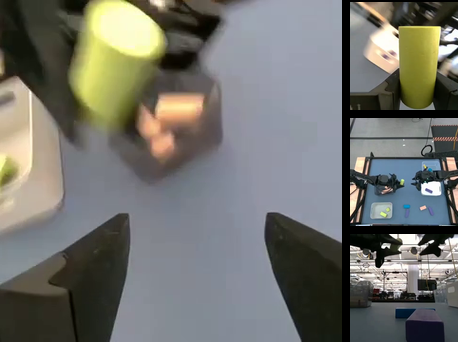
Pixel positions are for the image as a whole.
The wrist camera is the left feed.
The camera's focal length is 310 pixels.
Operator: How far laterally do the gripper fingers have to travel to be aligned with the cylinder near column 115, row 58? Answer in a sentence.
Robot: For the fingers to line up with the cylinder near column 115, row 58, the hand should shift 32 mm left.
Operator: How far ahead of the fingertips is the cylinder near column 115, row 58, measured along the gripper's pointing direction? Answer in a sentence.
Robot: The approach depth from the fingertips to the cylinder near column 115, row 58 is about 42 mm.
